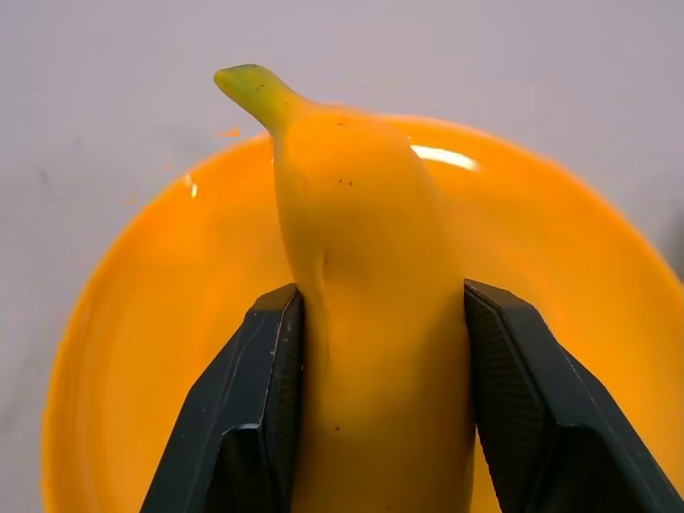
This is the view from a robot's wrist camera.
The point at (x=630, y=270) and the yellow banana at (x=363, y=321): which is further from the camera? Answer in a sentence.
Between the point at (x=630, y=270) and the yellow banana at (x=363, y=321), the more distant from the lens is the point at (x=630, y=270).
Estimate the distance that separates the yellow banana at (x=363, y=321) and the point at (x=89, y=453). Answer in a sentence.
The direct distance between the yellow banana at (x=363, y=321) and the point at (x=89, y=453) works out to 9.8 cm.
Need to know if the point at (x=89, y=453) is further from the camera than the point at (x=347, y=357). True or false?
True
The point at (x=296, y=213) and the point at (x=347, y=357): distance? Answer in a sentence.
Measured point to point, the point at (x=296, y=213) and the point at (x=347, y=357) are 3.2 cm apart.
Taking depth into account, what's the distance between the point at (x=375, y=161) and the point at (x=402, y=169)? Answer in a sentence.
The actual distance between the point at (x=375, y=161) and the point at (x=402, y=169) is close to 0.7 cm.
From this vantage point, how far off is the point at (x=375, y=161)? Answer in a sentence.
Seen from the camera, the point at (x=375, y=161) lies at a depth of 9.3 cm.
